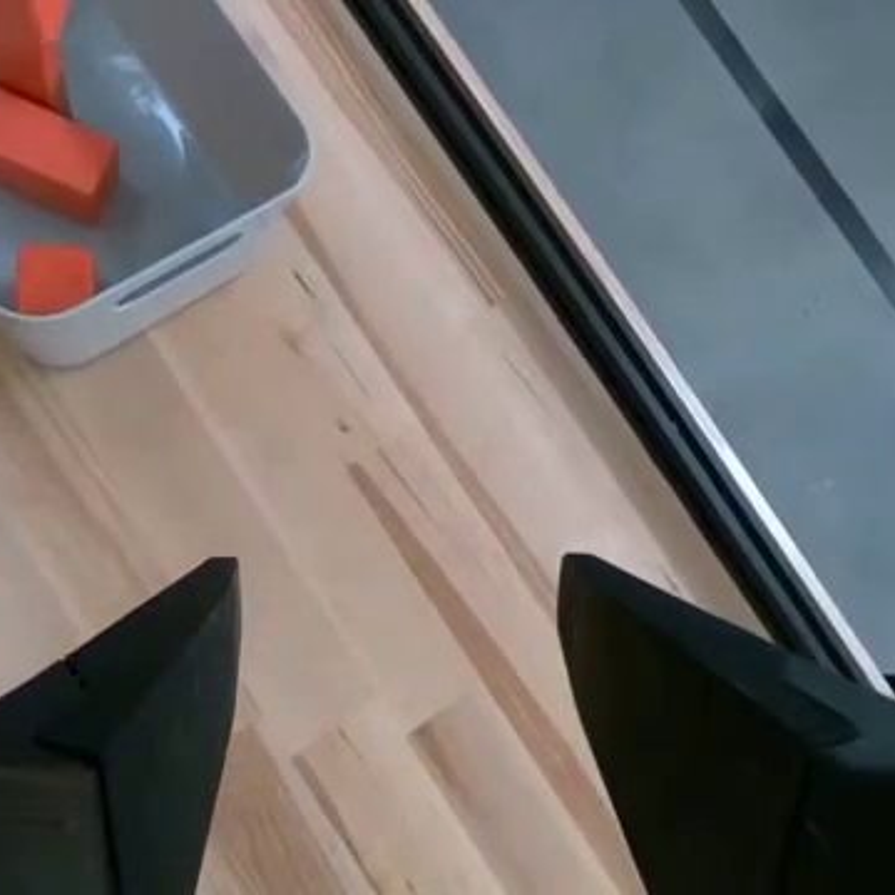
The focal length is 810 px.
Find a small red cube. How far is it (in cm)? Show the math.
Pixel: (53, 277)
Edges: (16, 279), (98, 279)
Apparent span = 98 - 16 = 82 px
Actual span ≈ 3.3 cm
Distance = focal length · actual span / apparent span = 810 · 3.3 / 82 = 32.6 cm
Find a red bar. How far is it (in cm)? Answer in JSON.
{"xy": [33, 150], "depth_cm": 33.9}
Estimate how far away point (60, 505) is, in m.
0.34
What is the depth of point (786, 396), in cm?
157.3
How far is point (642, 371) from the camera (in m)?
0.41
